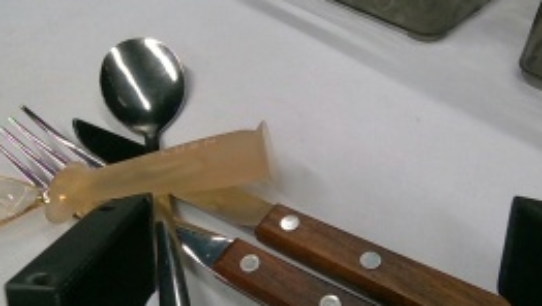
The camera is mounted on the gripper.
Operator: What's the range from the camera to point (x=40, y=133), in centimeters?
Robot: 19.8
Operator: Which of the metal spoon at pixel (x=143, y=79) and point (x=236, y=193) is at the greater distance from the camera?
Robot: metal spoon at pixel (x=143, y=79)
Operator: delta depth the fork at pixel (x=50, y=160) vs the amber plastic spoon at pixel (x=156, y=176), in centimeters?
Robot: 3.4
